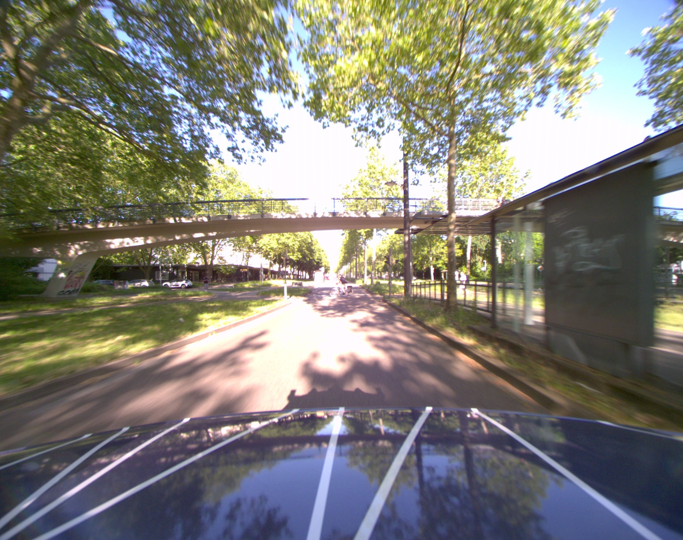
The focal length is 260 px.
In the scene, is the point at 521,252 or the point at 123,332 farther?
the point at 123,332

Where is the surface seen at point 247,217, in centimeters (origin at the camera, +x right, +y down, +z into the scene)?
(-603, -332, 1661)

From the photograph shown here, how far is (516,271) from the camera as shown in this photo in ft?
14.7

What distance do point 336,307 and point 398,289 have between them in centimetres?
1127

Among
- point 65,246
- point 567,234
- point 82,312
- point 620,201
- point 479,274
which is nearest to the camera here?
point 620,201

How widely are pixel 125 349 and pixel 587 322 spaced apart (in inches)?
322

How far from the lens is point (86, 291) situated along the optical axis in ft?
69.7

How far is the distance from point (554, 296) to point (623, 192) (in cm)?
148

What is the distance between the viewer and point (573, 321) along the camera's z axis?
10.7ft

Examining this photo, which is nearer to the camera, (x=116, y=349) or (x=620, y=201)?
(x=620, y=201)

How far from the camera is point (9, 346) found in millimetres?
5881

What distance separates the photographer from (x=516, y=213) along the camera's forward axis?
4.39 metres

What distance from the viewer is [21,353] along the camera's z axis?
549 centimetres

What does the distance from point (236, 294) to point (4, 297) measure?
12.8 metres

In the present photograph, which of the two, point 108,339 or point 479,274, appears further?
point 479,274

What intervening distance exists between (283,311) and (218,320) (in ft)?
13.2

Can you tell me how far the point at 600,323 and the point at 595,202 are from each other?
140cm

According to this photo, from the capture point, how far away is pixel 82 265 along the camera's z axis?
17511 mm

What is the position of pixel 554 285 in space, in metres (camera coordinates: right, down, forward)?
(2.95, 0.22, 3.58)

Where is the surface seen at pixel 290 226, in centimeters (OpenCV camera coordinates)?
(-355, -297, 1800)

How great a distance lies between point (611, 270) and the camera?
2838mm

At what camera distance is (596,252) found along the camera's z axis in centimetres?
302

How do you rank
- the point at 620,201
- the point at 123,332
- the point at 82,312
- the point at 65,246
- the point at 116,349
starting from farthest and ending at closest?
the point at 65,246 > the point at 82,312 > the point at 123,332 > the point at 116,349 > the point at 620,201
